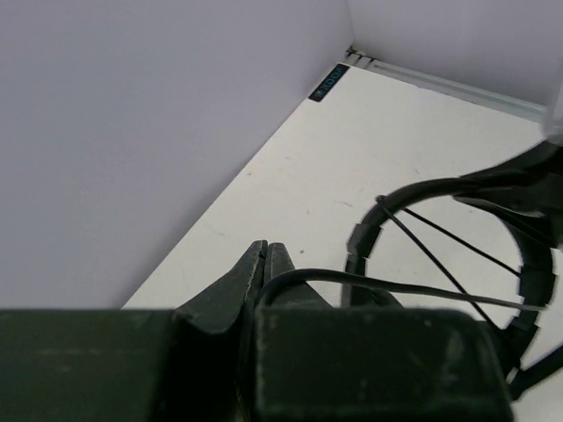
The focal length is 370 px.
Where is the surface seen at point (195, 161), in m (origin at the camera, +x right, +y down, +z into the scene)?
(-0.154, -0.089, 0.666)

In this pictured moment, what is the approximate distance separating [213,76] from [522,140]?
1.664ft

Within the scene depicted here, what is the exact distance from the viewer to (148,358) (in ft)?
0.11

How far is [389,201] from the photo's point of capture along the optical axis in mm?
271

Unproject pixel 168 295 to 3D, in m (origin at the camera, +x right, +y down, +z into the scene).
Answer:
(-0.204, 0.152, 0.668)

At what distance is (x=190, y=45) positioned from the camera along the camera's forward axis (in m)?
0.55

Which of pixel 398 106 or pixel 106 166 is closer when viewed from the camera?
pixel 106 166

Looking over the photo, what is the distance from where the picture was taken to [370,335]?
3.2cm

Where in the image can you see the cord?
(392,285)

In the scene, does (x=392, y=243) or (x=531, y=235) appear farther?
(x=392, y=243)

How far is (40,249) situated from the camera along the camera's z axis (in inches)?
21.08

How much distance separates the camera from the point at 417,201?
0.886 feet

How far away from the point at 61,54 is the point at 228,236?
37.9 cm

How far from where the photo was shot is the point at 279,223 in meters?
0.66

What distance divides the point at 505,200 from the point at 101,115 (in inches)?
19.42

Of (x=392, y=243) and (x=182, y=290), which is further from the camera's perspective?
(x=182, y=290)

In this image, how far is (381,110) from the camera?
2.307 feet

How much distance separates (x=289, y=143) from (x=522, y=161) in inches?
20.97
